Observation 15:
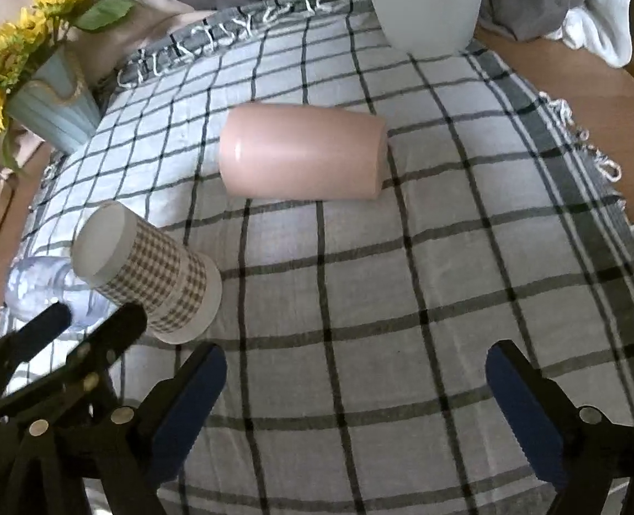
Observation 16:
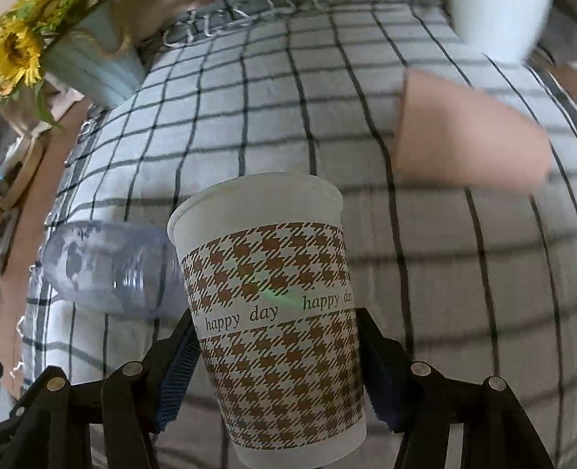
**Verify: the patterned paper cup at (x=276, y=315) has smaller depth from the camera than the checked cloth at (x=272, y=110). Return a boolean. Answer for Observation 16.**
true

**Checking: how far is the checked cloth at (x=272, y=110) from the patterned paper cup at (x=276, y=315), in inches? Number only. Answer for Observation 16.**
9

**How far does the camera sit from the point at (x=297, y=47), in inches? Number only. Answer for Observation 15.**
15

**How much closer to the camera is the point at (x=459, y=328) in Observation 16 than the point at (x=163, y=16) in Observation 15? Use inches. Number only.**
11

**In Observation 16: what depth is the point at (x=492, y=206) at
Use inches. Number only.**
6

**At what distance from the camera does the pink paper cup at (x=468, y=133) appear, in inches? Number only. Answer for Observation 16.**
5

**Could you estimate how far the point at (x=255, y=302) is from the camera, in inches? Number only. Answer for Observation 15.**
9

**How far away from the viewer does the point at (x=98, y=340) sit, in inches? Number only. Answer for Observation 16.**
8

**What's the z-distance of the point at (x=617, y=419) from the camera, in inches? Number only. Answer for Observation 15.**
5

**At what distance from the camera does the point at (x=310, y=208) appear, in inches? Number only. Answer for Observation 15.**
10

